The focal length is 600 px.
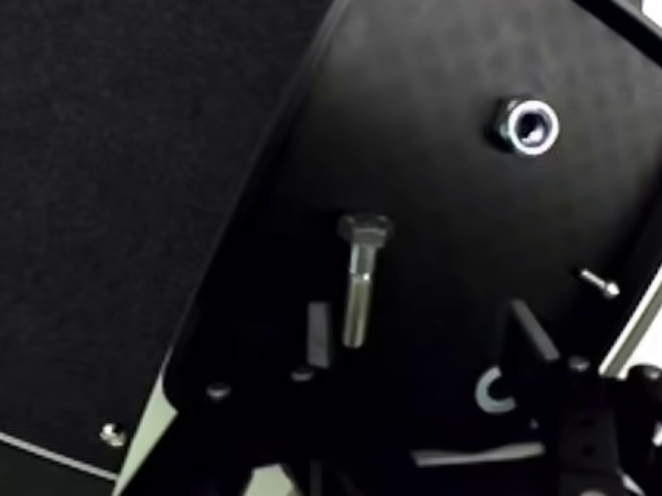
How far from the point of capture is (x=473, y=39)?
186 millimetres

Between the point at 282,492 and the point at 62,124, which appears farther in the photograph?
the point at 62,124

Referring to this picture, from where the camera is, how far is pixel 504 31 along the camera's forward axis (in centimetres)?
18.5

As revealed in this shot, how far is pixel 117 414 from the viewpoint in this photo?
1.35 metres

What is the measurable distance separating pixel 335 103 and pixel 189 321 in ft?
0.29

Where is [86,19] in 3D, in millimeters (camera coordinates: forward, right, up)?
(1045, -480, 457)

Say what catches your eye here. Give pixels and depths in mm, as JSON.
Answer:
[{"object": "small screw", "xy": [600, 284], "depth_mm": 212}, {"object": "nut", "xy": [521, 123], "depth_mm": 191}]

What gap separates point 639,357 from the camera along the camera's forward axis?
0.778 feet

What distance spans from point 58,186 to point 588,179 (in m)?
1.17

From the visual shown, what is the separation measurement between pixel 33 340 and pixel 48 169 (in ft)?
1.37

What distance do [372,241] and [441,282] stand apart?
0.04m

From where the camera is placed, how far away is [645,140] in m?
0.20

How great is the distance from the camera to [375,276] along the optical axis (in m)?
0.21

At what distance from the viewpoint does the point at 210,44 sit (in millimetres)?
1092

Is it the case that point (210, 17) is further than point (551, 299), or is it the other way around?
point (210, 17)

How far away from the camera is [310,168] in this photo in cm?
19.7

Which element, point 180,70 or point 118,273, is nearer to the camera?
point 180,70

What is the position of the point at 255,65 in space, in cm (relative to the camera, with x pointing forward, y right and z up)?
(111.9, -14.6, 35.6)
